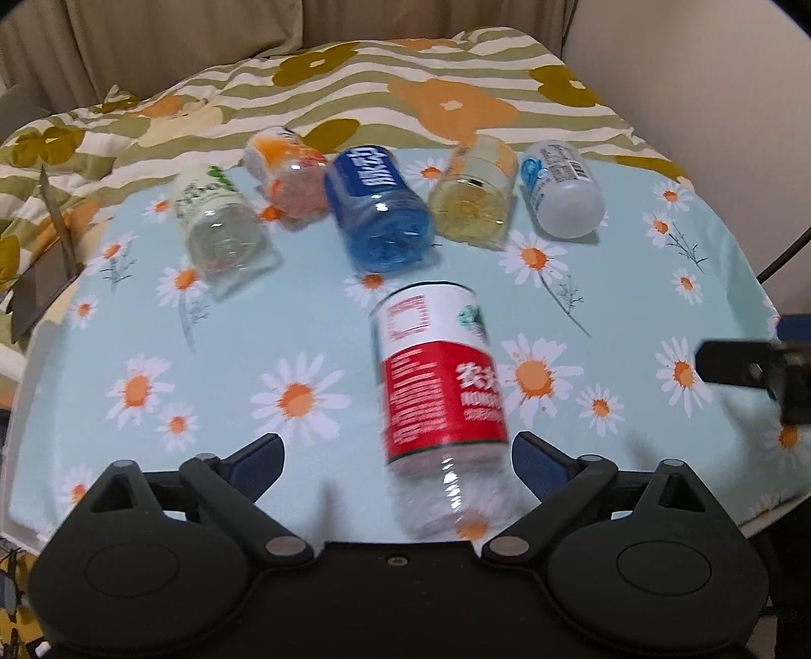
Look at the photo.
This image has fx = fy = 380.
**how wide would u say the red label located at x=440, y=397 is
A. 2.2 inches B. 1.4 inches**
A

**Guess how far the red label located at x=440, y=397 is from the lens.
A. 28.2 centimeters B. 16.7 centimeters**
B

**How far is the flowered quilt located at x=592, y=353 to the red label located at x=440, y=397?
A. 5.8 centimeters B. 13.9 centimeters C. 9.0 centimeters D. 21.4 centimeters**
B

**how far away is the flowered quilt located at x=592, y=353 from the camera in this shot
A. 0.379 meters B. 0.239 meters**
B

